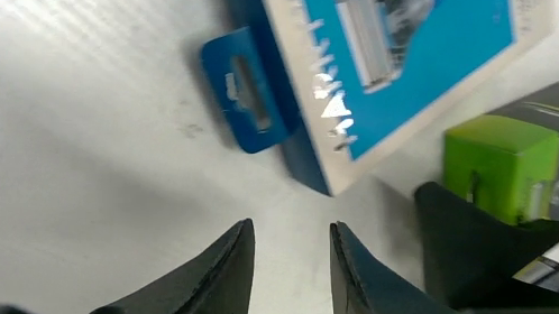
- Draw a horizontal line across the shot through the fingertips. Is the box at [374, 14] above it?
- Yes
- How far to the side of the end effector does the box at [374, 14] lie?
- Right 1.2 inches
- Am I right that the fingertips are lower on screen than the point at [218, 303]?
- No
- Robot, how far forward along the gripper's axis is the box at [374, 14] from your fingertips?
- 3.4 inches
